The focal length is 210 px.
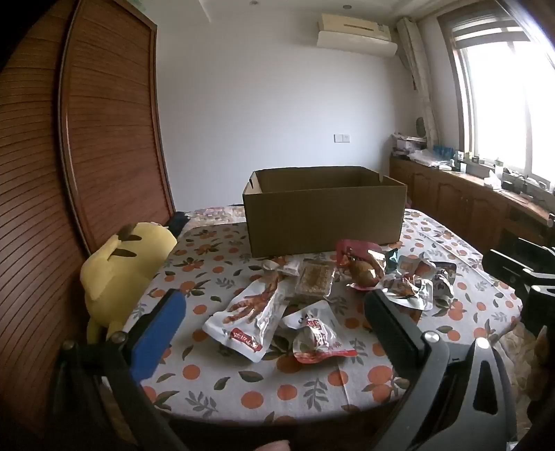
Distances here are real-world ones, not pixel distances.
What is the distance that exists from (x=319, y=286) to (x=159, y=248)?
50.7cm

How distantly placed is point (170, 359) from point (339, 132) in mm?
2272

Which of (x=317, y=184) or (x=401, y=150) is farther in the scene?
(x=401, y=150)

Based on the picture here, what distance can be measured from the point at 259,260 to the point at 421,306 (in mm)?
284

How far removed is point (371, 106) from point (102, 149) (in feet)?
7.747

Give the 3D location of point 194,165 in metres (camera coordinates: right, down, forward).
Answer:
(-0.845, -0.674, 2.053)

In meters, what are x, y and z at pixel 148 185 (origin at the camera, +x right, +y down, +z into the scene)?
(-0.664, -0.236, 0.959)

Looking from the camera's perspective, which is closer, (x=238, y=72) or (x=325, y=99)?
(x=238, y=72)

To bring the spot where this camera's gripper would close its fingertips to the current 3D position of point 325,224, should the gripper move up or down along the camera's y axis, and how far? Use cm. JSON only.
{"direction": "up", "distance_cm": 4.4}

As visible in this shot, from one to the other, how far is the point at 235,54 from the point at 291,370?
239.9cm

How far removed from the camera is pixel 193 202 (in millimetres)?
2223

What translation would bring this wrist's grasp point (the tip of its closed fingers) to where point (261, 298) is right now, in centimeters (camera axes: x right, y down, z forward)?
(-1.8, 5.6, 14.2)

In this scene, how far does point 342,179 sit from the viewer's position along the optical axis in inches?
22.29

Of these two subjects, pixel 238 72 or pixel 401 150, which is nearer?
pixel 238 72

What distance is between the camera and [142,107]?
32.77 inches

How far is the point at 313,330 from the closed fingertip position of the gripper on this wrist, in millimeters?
122

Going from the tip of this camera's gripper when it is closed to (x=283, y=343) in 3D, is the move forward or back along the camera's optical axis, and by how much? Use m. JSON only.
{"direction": "forward", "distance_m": 0.091}

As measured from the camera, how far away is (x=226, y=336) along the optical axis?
0.705 feet

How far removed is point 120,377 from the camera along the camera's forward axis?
4.1 cm

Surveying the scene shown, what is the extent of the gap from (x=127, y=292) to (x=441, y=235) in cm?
81.7

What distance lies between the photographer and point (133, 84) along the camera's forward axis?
2.289ft

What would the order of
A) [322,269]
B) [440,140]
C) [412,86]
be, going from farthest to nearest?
[412,86] > [440,140] > [322,269]

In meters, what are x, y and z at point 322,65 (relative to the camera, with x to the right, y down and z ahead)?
(0.480, -1.683, 1.662)

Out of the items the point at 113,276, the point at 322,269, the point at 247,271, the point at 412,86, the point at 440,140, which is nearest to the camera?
the point at 322,269

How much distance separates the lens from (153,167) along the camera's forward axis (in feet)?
3.307

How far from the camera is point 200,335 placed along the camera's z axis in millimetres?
236

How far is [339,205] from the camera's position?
1.167 feet
